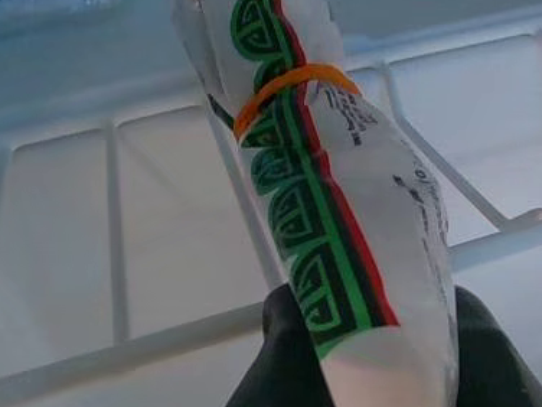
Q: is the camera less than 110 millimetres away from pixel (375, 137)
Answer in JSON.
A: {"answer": true}
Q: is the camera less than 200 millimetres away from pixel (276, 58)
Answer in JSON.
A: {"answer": true}
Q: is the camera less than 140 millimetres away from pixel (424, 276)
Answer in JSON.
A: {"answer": true}
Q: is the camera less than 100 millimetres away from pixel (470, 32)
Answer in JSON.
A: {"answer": false}
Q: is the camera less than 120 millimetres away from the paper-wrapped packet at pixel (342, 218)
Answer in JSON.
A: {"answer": true}
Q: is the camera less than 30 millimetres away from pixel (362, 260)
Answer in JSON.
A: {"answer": false}
